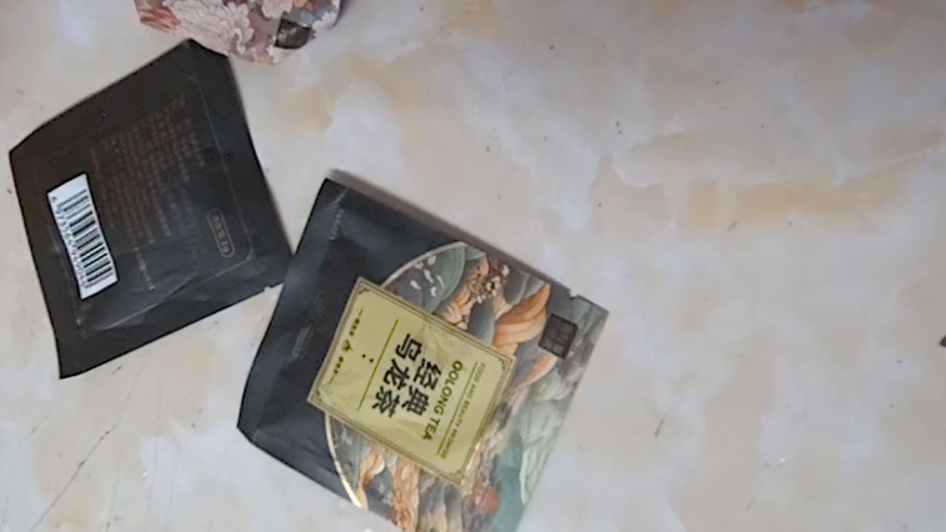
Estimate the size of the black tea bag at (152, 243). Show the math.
Actual size ≈ 8.0 cm
Opposite edges: (103, 90), (180, 327)
Size in pixels = sqrt((180 - 103)^2 + (327 - 90)^2) = 249 px
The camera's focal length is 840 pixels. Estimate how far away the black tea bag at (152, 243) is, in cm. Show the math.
Distance = focal length * actual size / size in pixels = 840 * 8.0 / 249 = 27.0 cm
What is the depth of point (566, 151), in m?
0.234
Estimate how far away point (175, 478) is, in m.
0.271
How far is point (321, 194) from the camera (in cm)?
25.5
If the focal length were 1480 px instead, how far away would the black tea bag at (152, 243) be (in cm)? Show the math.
Distance = focal length * actual size / size in pixels = 1480 * 8.0 / 249 = 47.6 cm
